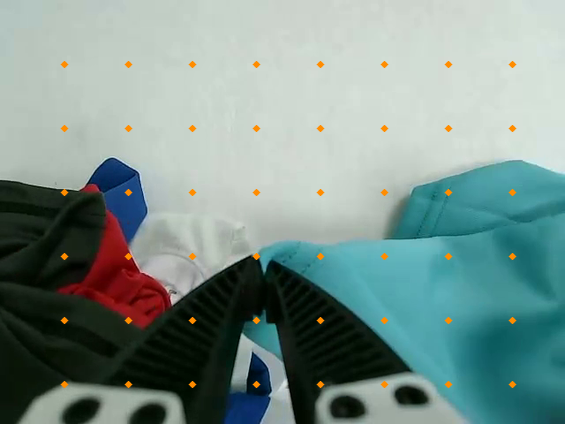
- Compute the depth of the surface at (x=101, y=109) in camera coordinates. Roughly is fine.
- 293 mm
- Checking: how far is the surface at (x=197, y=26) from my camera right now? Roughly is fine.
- 304 mm
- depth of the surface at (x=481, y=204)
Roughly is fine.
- 222 mm
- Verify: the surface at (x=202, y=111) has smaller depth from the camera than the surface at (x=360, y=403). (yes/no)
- No
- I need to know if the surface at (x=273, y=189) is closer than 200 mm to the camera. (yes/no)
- No
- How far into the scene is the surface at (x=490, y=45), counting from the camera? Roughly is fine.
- 270 mm
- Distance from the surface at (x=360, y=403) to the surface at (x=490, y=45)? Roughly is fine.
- 277 mm
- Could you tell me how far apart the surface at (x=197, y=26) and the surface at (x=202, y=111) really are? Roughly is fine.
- 74 mm
